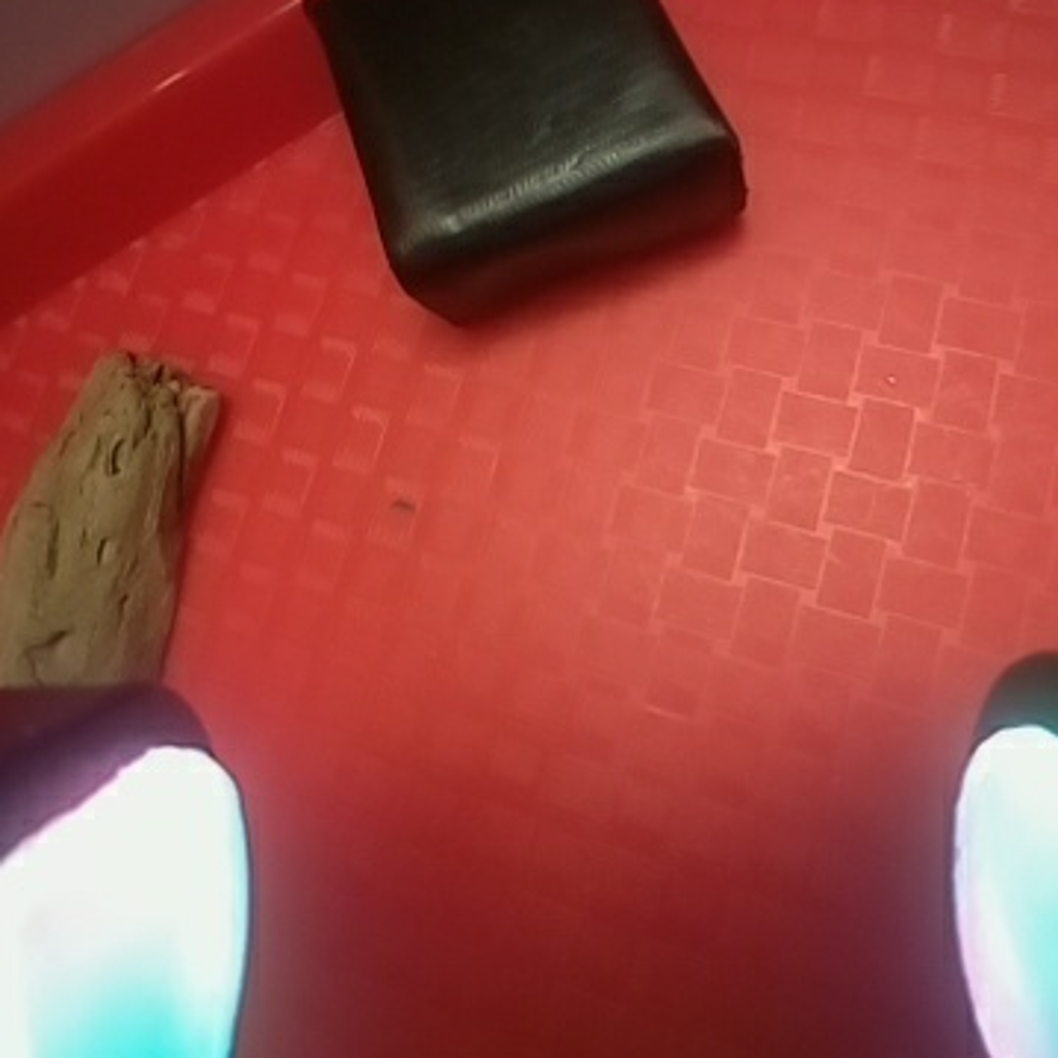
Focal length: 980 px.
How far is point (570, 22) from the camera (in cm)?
11.9
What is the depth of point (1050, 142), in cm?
12.0
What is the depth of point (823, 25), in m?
0.13
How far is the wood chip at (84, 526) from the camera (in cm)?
13.8
